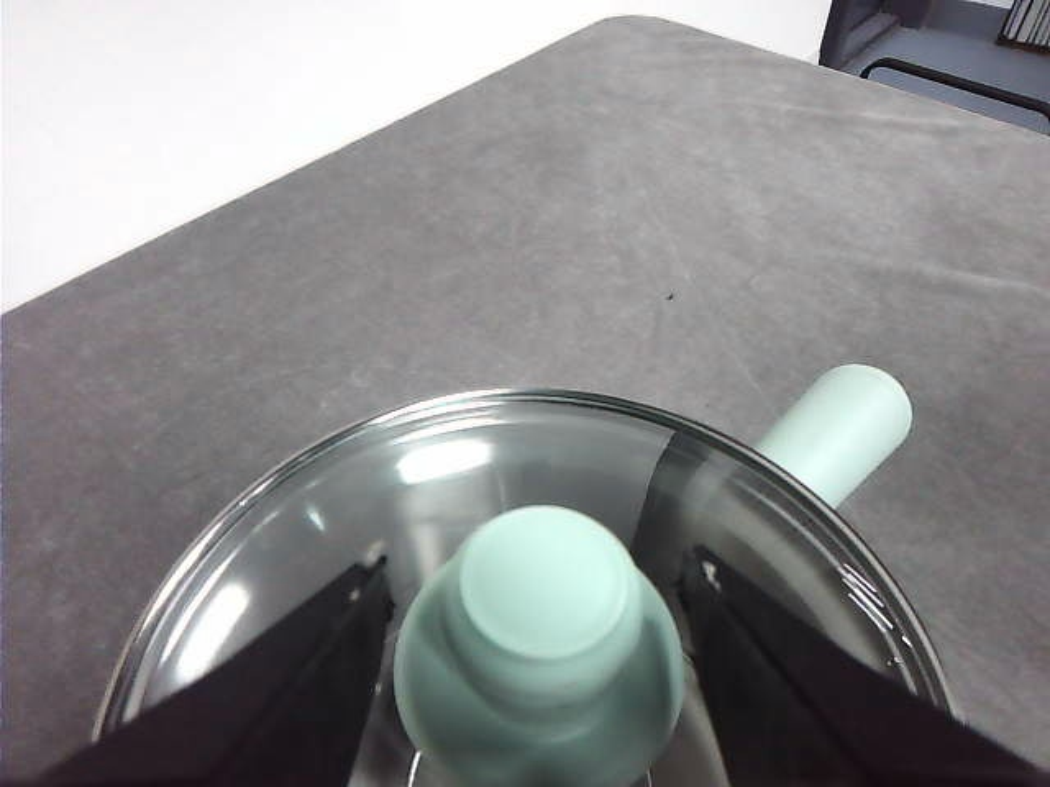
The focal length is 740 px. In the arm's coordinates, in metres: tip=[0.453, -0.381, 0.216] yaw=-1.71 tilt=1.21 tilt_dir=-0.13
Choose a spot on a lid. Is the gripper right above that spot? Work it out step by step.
Lid: at (399, 484)
Where the gripper would land: (543, 573)
Offset right in the image ≈ -0.038 m
Offset up in the image ≈ 0.053 m
Image right, in the arm's axes = (cos(yaw), sin(yaw)) = (cos(-1.71), sin(-1.71)) = (-0.139, -0.990)
Image up, in the arm's axes = (-sin(yaw), cos(yaw)) = (0.990, -0.139)
Move = offset right × image right + offset up × image up = -0.038 × (-0.139, -0.990) + 0.053 × (0.990, -0.139) = (0.058, 0.030) m
New position = tip + move = (0.453, -0.381) + (0.058, 0.030) = (0.511, -0.351) m
Distance to move = √(0.058² + 0.030²) = 0.065 m
Lined up (within 0.02 m)? 0.065 ≥ 0.02, so no
